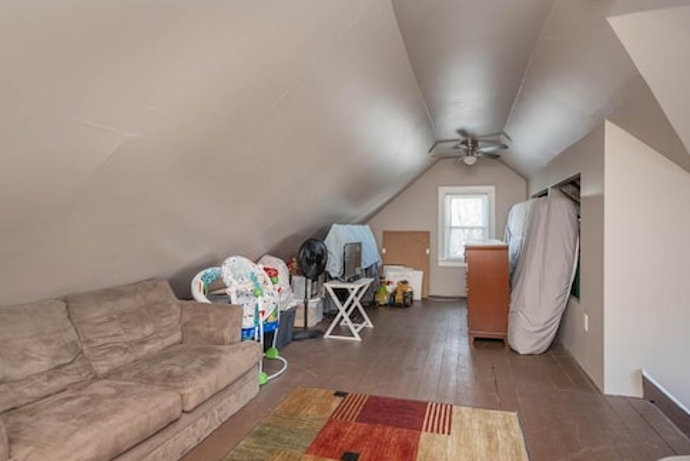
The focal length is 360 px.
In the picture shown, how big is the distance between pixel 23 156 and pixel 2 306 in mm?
1187

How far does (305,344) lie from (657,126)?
366cm

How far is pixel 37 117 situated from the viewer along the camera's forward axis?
1.48 m

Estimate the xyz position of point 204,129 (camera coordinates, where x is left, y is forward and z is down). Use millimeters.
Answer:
(801, 2156, -583)

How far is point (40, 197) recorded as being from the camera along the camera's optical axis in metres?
1.81

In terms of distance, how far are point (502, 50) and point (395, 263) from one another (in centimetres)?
479

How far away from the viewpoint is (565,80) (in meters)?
2.68

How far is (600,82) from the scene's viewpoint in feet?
7.59

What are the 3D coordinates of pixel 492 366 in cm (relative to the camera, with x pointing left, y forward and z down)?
(-141, 336, 128)

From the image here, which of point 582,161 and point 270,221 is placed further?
point 270,221

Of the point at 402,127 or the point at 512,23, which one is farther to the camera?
the point at 402,127

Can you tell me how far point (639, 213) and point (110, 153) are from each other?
3.40 meters

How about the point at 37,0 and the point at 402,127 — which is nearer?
the point at 37,0

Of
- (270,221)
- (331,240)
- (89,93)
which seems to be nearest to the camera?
(89,93)

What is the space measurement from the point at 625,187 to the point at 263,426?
308cm

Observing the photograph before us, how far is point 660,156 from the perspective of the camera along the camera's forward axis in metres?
2.49

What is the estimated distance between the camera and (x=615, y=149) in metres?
2.61

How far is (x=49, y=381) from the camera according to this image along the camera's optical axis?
2091mm

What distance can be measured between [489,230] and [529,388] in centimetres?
412

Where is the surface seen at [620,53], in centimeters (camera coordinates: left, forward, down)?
(-153, 192, -97)

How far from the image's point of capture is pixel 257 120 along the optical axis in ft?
7.93

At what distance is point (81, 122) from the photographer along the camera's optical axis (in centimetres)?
161

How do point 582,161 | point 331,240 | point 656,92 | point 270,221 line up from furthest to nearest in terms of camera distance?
point 331,240 > point 270,221 > point 582,161 > point 656,92
